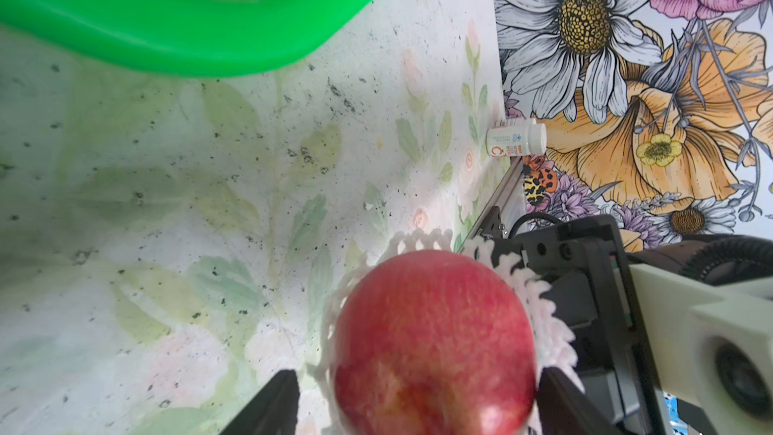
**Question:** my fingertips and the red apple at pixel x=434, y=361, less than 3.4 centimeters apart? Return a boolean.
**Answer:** true

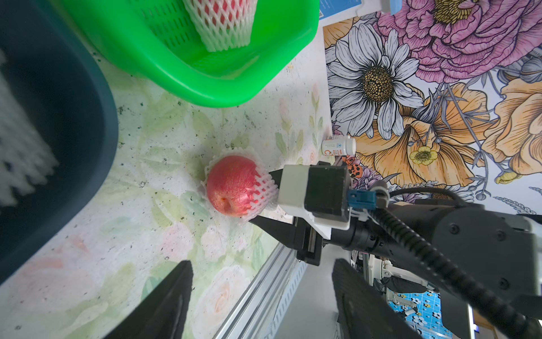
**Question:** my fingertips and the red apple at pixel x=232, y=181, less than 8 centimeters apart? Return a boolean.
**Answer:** false

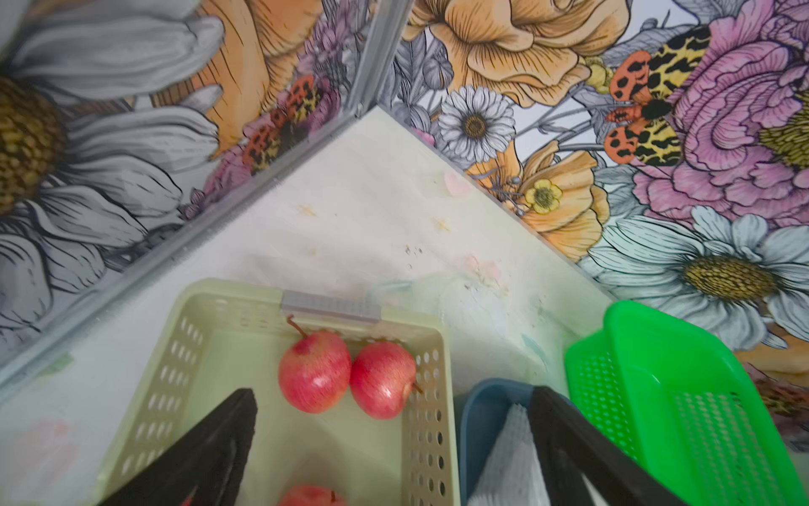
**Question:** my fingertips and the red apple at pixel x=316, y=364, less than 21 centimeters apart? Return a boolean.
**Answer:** true

